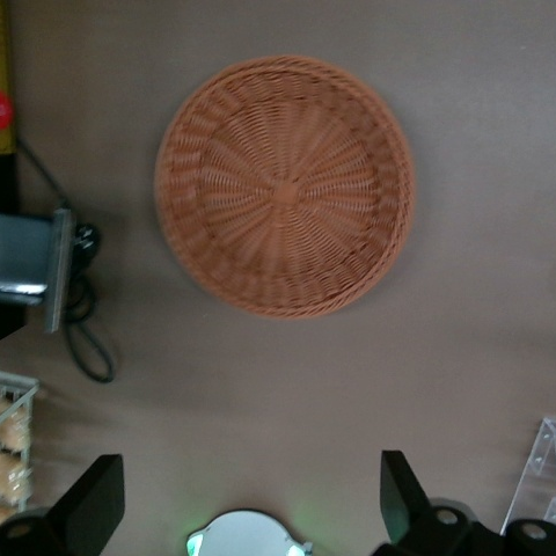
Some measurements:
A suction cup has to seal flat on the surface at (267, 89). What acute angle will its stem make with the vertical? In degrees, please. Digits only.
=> 53
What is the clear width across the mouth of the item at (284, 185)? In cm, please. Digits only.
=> 27.4
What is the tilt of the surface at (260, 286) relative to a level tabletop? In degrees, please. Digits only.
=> 42
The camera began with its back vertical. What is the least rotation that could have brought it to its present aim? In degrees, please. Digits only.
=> 73
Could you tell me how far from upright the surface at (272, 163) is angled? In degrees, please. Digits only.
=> 89
